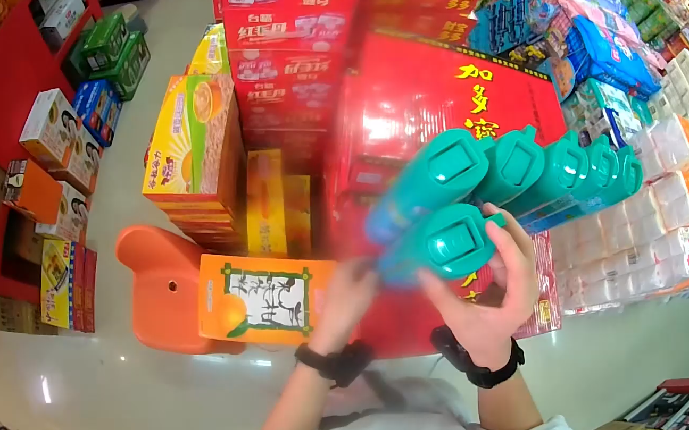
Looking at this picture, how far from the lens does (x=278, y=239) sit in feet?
3.044

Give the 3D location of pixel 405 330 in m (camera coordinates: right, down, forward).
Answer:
(0.090, 0.183, 0.484)

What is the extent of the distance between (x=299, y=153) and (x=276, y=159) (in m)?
0.158

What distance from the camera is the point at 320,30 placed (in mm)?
606

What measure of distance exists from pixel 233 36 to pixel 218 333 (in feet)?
2.192

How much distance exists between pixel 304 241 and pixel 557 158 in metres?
0.962

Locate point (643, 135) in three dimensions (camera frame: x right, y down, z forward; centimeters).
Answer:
(105.0, -27.2, 77.4)

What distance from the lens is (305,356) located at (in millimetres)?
372

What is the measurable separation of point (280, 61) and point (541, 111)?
0.577 meters

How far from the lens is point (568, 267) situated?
3.716 feet

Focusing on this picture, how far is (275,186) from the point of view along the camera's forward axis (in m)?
0.981

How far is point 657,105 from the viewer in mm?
1013

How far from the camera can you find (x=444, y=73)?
1.650 ft

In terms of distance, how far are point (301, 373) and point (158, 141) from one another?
0.648m

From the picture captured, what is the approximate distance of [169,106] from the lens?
2.417 ft

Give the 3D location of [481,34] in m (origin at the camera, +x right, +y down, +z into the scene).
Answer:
(0.851, -1.180, 1.753)

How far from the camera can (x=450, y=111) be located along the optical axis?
480 mm

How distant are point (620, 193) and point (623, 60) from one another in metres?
1.415
